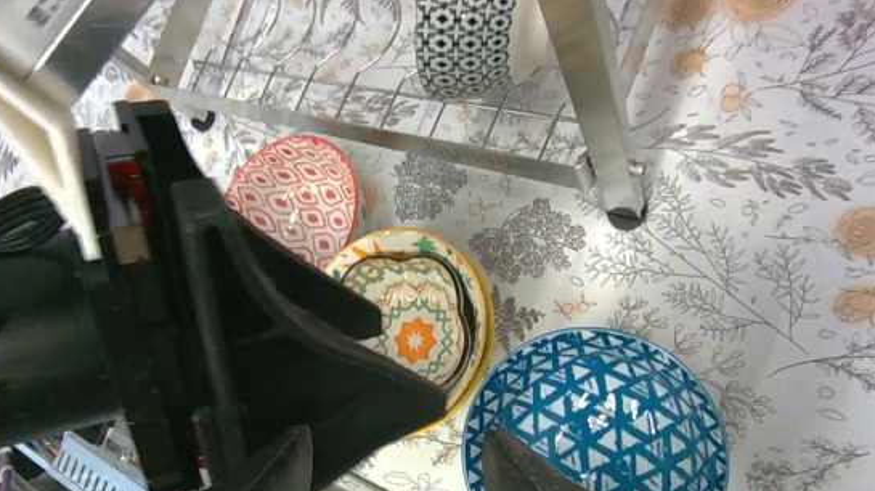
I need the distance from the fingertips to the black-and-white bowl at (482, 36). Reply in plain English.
The gap from the gripper tips to the black-and-white bowl at (482, 36) is around 9.6in.
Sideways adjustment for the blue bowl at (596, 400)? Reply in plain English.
Laterally, the blue bowl at (596, 400) lies away from the gripper tips by 4.1in right.
